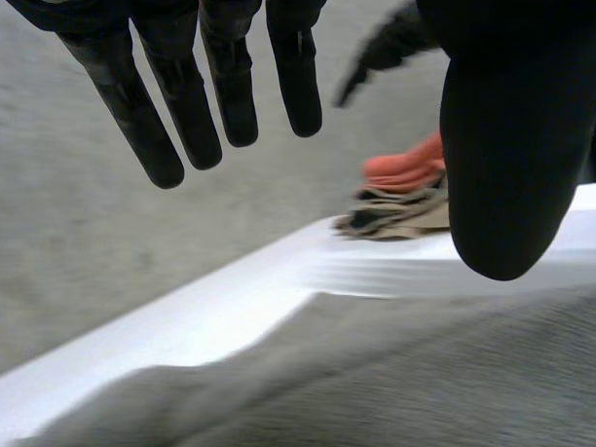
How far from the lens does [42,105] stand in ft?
1.869

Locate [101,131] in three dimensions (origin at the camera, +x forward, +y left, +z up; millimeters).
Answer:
(622, 322, 150)

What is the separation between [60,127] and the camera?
584 mm

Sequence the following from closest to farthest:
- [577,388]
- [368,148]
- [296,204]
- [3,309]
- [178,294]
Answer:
[577,388] < [3,309] < [178,294] < [296,204] < [368,148]

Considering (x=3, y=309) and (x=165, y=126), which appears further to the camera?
(x=165, y=126)

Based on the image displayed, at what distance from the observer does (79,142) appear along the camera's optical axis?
0.599 metres

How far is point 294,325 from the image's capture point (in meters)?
0.375

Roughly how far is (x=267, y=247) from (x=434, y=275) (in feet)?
1.488

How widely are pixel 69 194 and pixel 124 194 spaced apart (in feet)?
0.267

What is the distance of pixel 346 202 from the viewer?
1.002m

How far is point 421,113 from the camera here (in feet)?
4.166

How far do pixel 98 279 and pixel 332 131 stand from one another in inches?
25.38

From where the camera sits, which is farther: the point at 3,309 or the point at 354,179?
the point at 354,179

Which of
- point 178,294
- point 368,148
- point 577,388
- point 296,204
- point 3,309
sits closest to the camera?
point 577,388

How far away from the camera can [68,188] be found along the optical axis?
1.921ft

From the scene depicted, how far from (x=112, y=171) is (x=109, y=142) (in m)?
0.049

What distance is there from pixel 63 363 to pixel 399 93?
1109 millimetres

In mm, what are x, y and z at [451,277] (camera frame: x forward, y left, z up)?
(376, -151, -53)

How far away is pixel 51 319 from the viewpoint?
559 millimetres

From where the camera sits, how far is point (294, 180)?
0.889 metres

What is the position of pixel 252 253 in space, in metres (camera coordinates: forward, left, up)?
(0.790, 0.094, -0.063)

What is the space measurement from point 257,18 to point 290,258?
1.846 ft

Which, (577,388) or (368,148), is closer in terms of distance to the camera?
(577,388)
